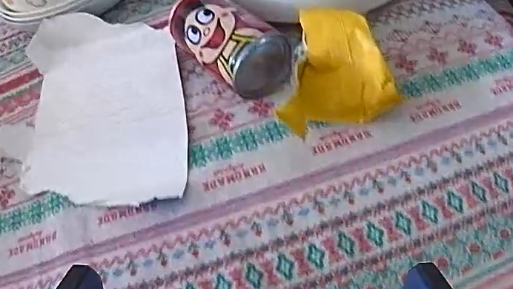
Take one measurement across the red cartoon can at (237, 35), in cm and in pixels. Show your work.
True size ≈ 4.6 cm
Endpoints: (217, 73), (249, 13)
Apparent size = sqrt((249 - 217)^2 + (73 - 13)^2) = 68 px
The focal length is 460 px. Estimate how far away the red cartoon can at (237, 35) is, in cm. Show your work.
Distance from the camera = focal length * true size / apparent size = 460 * 4.6 / 68 = 31.1 cm
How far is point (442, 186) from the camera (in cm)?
25.6
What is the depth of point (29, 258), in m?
0.265
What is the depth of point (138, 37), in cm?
37.2
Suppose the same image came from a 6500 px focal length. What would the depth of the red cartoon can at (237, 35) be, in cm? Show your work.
Distance from the camera = focal length * true size / apparent size = 6500 * 4.6 / 68 = 439.7 cm
